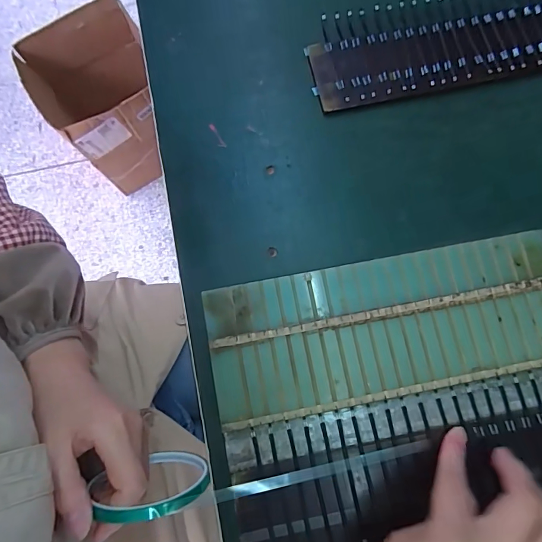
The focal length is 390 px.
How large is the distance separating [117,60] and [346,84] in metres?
0.952

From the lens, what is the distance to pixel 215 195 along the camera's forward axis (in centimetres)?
31.7

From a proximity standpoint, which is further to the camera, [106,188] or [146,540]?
[106,188]

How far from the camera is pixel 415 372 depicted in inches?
10.77

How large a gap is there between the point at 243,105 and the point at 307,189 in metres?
0.094

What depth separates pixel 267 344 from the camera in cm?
28.2

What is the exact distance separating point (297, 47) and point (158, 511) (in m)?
0.369

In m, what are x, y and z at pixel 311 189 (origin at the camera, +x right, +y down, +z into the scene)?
(0.033, -0.065, 0.316)

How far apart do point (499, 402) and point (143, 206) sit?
104.3cm

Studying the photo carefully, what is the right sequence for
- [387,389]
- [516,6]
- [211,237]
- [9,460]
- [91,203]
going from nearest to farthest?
[9,460], [387,389], [211,237], [516,6], [91,203]

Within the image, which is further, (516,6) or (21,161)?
(21,161)

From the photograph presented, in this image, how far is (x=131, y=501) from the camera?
0.243 meters

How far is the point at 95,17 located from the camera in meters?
0.964

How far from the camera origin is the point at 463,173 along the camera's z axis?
31.5cm

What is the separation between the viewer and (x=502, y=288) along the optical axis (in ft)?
0.930

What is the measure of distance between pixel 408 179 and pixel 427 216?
35mm

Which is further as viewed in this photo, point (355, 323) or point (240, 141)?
point (240, 141)

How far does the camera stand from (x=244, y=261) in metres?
0.304

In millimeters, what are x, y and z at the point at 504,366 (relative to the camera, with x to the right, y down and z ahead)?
(167, 69, 270)

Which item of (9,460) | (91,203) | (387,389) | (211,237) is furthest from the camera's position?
(91,203)

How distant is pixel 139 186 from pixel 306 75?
35.17 inches

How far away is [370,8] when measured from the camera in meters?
0.346

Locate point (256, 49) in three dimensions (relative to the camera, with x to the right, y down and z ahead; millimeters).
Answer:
(-12, -191, 349)
